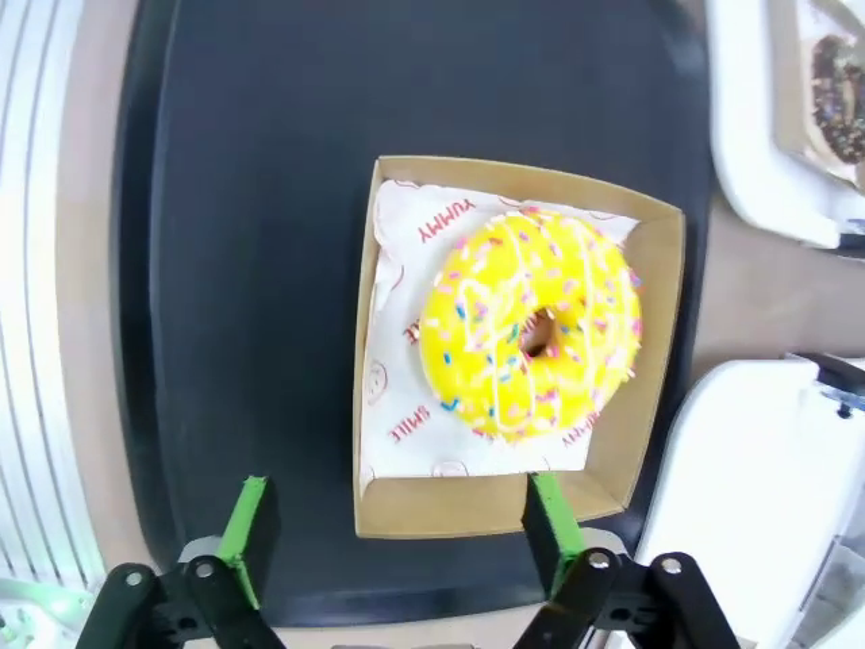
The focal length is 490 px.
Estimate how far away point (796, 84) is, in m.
0.209
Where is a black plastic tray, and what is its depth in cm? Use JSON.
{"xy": [262, 107], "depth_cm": 16.8}
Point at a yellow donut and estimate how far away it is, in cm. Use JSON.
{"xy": [533, 262], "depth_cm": 16.8}
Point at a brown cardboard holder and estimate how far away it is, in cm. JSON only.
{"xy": [398, 507], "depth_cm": 19.7}
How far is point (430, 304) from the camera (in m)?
0.177
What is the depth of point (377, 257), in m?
0.184
